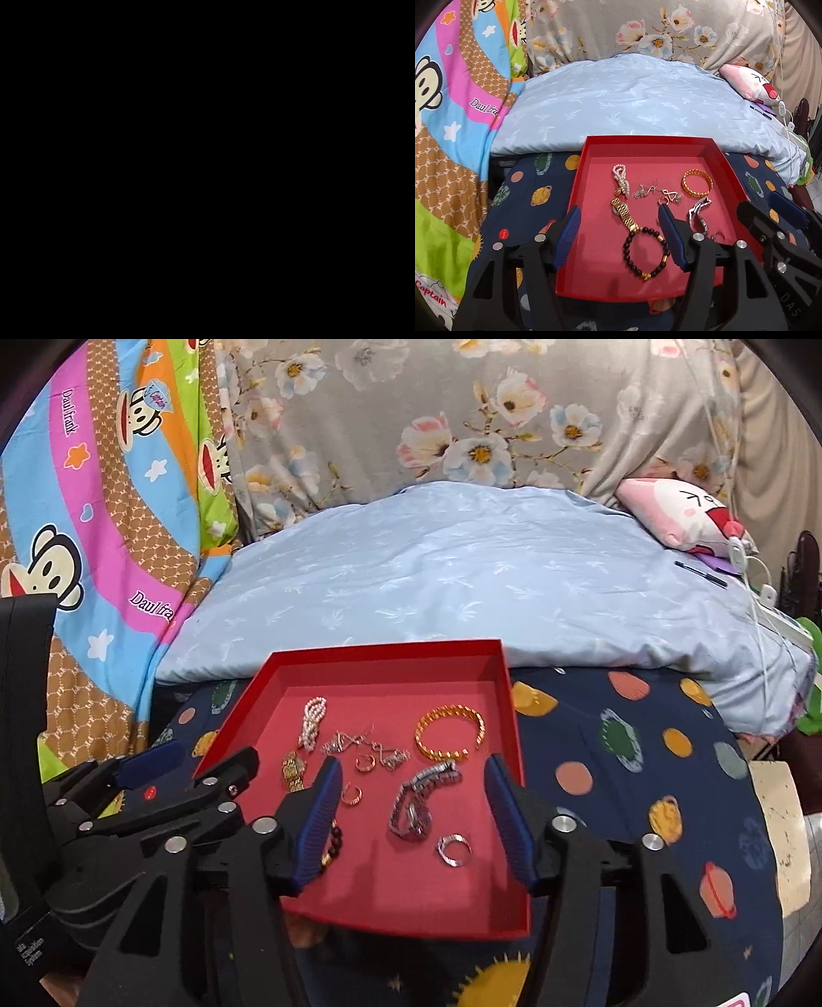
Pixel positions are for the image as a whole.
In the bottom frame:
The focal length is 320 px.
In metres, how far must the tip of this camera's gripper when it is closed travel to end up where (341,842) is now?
0.114

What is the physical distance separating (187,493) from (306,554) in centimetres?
37.8

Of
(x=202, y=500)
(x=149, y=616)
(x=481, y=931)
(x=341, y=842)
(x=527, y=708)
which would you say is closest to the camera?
(x=481, y=931)

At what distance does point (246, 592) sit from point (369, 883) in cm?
50.4

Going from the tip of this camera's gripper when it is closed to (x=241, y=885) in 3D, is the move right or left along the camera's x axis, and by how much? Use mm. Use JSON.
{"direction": "left", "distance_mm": 38}

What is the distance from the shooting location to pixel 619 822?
178 millimetres

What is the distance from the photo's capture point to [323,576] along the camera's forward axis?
502mm

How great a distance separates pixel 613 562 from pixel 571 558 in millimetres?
89

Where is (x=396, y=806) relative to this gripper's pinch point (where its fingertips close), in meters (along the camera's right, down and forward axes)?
(-0.012, 0.049, 0.085)

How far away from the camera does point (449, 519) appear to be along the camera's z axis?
698 millimetres

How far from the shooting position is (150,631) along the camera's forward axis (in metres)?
0.399

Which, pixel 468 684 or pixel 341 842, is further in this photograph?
pixel 468 684

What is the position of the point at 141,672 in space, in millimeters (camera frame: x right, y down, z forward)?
(-414, -19, 353)

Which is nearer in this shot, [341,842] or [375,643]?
[341,842]

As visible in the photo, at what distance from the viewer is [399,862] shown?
0.187m

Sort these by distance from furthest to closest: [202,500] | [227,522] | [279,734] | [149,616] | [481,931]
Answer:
1. [227,522]
2. [202,500]
3. [149,616]
4. [279,734]
5. [481,931]

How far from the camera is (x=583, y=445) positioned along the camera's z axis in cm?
65.4

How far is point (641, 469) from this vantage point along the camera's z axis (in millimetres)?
617

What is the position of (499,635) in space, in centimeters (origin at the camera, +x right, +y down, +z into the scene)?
(8.8, -5.0, 31.3)

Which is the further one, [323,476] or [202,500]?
[323,476]

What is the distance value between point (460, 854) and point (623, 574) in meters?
0.488

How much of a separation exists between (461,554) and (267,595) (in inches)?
13.33

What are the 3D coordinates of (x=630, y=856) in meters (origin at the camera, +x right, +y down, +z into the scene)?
(0.058, 0.045, 0.060)

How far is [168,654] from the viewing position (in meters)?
0.394

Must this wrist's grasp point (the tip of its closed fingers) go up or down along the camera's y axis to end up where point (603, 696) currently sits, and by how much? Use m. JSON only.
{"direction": "up", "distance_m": 0.026}

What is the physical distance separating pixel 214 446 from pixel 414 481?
651 mm

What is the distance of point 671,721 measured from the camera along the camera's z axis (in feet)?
0.763
